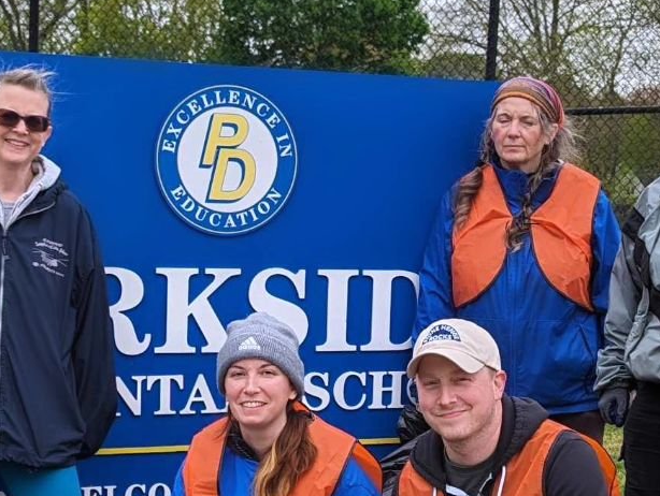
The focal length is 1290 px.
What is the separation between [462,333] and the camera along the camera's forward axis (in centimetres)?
286

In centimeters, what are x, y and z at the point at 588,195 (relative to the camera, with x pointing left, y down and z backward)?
(-73, -15, -362)

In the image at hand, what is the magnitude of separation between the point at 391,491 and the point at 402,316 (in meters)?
0.89

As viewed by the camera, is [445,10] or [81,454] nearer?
[81,454]

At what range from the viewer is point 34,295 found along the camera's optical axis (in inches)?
126

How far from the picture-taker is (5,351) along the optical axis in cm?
315

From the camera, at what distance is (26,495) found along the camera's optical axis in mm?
3243

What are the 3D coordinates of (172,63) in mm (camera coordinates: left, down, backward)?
(452, -527, -3749)

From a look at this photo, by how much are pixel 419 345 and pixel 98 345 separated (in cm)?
91

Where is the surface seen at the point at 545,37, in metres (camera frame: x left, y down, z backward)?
(-1.28, -1.24, -7.67)

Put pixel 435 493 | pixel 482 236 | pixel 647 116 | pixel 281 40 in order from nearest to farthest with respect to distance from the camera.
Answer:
pixel 435 493, pixel 482 236, pixel 647 116, pixel 281 40

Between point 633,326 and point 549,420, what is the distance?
496 millimetres

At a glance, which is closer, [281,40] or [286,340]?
[286,340]

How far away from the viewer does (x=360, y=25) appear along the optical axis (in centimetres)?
1372

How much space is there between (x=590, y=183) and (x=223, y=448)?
1287 millimetres

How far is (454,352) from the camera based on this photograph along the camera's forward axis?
110 inches

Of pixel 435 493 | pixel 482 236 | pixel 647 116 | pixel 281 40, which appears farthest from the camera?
pixel 281 40

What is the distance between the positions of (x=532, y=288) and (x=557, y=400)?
1.07 feet

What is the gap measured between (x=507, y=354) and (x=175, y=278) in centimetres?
99

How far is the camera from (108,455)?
373cm

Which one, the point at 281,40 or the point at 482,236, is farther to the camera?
the point at 281,40

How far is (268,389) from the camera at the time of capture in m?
3.11

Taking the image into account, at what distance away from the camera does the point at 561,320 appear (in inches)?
139
